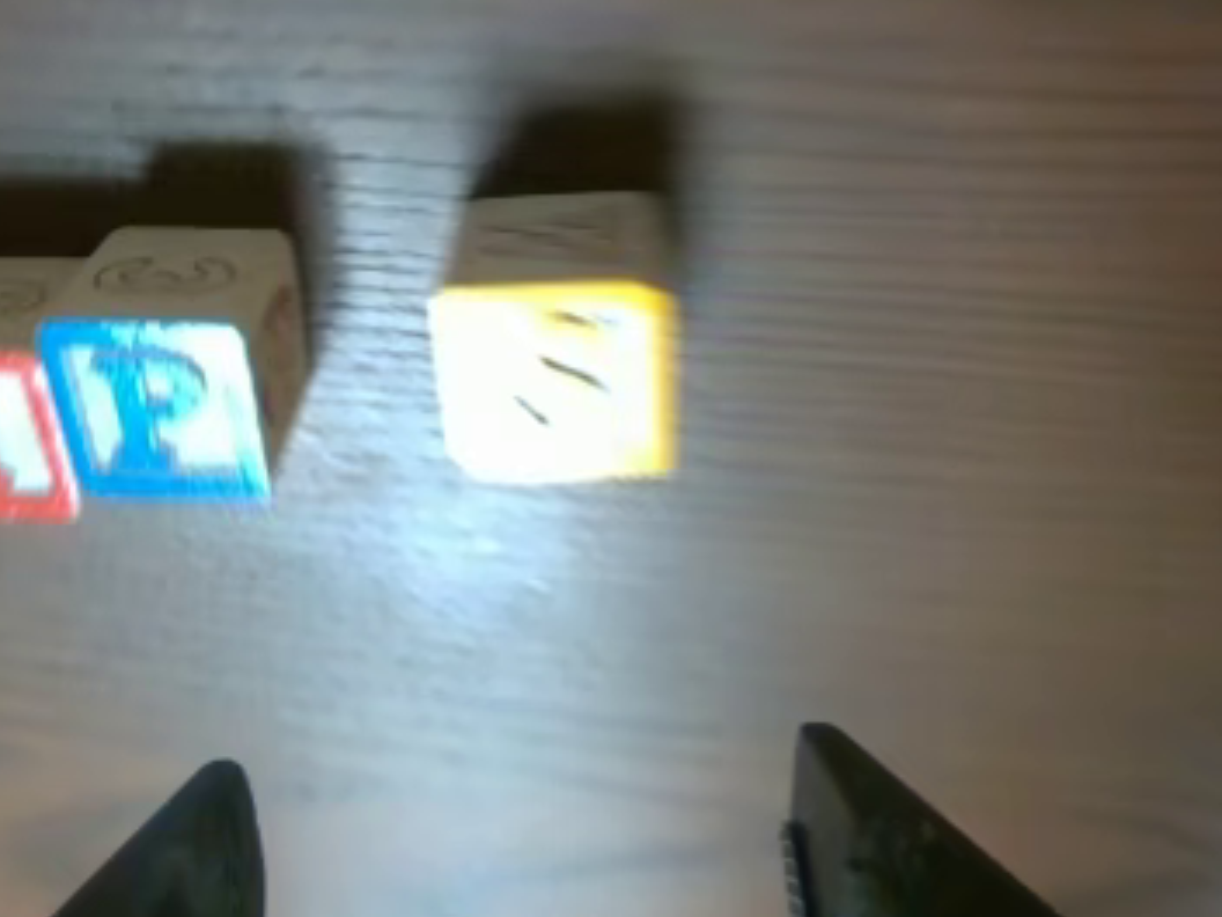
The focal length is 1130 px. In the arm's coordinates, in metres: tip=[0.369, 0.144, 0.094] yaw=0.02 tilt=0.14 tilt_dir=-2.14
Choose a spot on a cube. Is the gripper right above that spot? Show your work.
Cube: pixel (550, 307)
Spot straight below the gripper: (530, 406)
Gap right in the picture ~ 0.002 m
Gap up in the picture ~ 0.015 m
Picture right, in the arm's axes = (cos(yaw), sin(yaw)) = (cos(0.02), sin(0.02)) = (1.000, 0.020)
Picture up, in the arm's axes = (-sin(yaw), cos(yaw)) = (-0.020, 1.000)
Move = gap right * picture right + gap up * picture up = 0.002 * (1.000, 0.020) + 0.015 * (-0.020, 1.000) = (0.002, 0.015) m
Goal = tip + move = (0.369, 0.144) + (0.002, 0.015) = (0.371, 0.159) m
Distance to move = sqrt(0.002**2 + 0.015**2) = 0.015 m
Lined up (within 0.02 m)? 0.015 < 0.02, so yes
